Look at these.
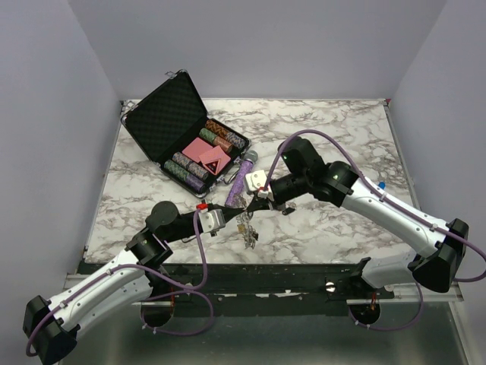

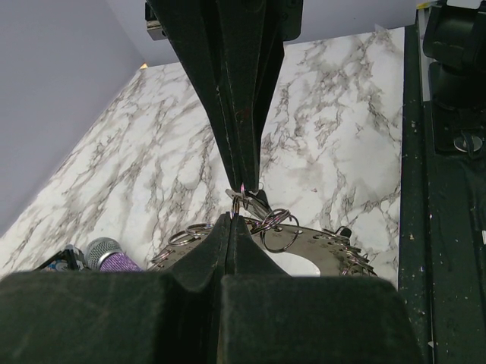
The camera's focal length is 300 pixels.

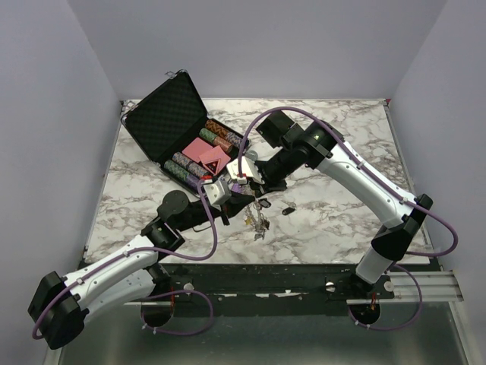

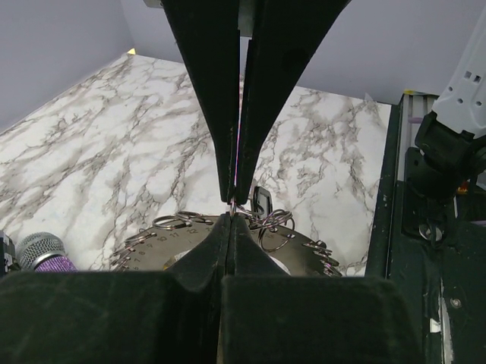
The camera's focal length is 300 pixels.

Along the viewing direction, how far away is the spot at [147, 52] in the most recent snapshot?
Looks like 86.3 cm.
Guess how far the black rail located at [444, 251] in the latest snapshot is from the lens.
I'd say 39.9 cm.
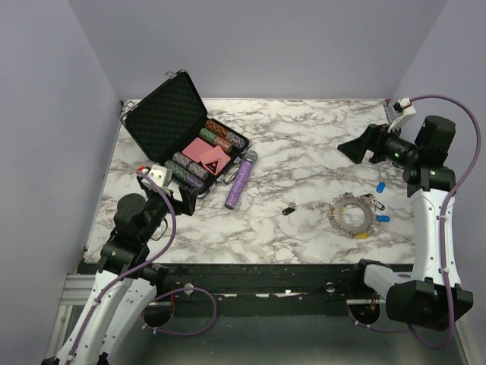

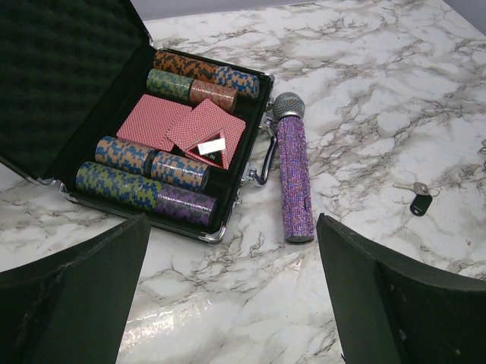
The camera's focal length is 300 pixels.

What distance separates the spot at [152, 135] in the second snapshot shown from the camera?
I'd estimate 64.0 cm.
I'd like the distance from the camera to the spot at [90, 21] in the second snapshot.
Depth: 75.4 cm.
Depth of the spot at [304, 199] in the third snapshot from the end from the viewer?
Somewhere near 46.6 cm.
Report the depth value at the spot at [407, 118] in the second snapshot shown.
The depth is 44.5 cm.
